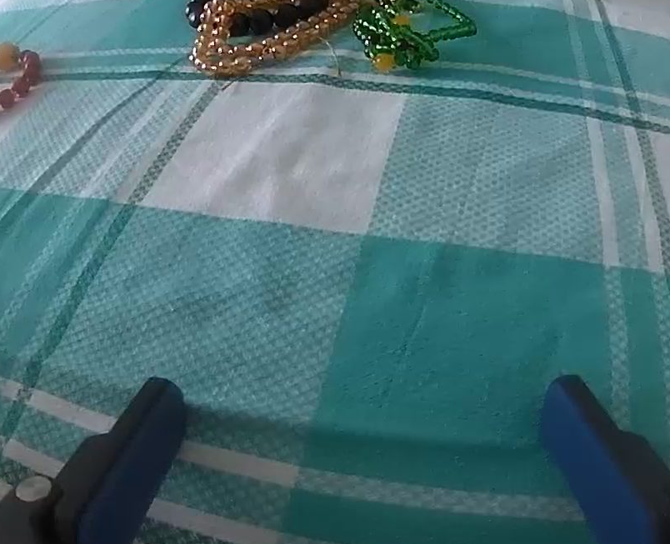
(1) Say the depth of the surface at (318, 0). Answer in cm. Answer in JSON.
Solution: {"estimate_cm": 23.5}
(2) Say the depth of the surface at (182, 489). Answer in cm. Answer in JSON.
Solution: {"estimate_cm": 10.9}
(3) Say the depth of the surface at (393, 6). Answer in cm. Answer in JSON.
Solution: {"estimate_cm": 23.2}
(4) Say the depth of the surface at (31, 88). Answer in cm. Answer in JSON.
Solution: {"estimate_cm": 22.3}
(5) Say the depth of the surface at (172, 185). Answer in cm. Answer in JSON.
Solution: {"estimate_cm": 16.9}
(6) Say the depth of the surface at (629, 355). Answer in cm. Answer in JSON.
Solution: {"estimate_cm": 12.0}
